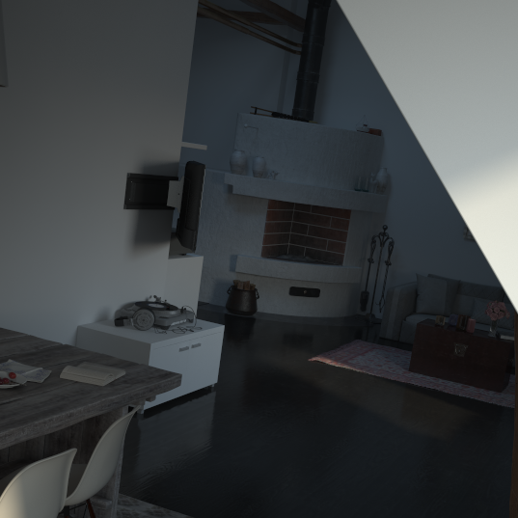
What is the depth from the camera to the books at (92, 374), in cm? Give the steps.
Edge pixels: (64, 368), (119, 377)
Actual span across the line of sight ≈ 25.1 cm
Span in pixels = √((119 − 64)² + (377 − 368)²) = 56 px
Focal length ≈ 860 px
Distance from the camera = focal length × actual span / span in pixels = 860 × 25.1 / 56 = 385.5 cm
